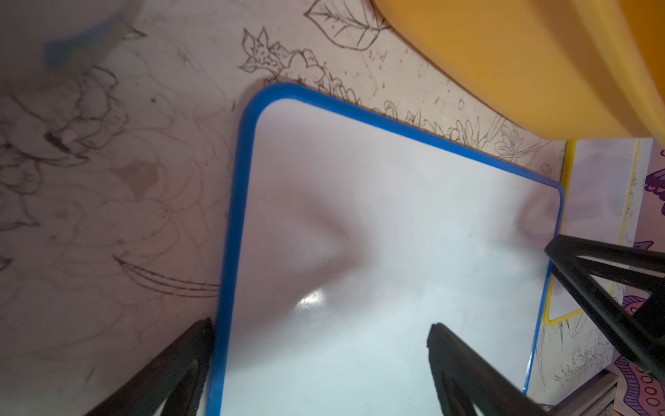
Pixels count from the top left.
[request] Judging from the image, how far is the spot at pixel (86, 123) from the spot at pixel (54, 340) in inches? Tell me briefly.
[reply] Just about 2.6 inches.
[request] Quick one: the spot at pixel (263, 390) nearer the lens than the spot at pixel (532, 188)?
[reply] yes
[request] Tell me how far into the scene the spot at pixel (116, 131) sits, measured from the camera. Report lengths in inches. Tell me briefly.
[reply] It's 3.0 inches away.
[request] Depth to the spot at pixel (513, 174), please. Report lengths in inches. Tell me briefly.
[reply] Somewhere near 7.5 inches.
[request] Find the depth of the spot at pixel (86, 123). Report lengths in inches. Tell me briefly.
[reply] Approximately 2.9 inches.
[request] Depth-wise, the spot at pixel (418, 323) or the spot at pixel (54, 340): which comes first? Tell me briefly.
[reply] the spot at pixel (54, 340)
